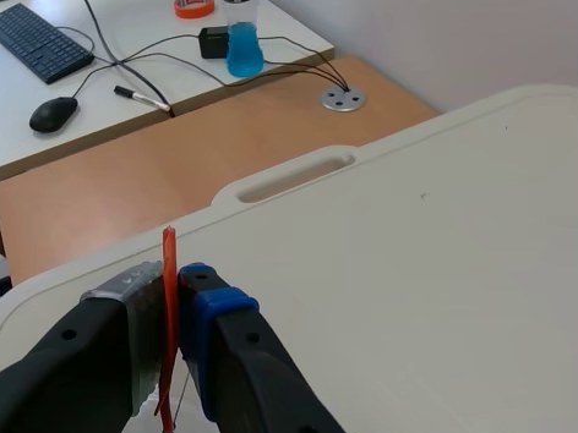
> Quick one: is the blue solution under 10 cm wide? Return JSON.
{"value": true}
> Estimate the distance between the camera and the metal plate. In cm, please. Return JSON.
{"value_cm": 80.3}
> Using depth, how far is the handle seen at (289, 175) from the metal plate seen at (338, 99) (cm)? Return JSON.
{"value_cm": 47.6}
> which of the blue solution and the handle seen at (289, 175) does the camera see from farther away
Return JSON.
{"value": "blue solution"}
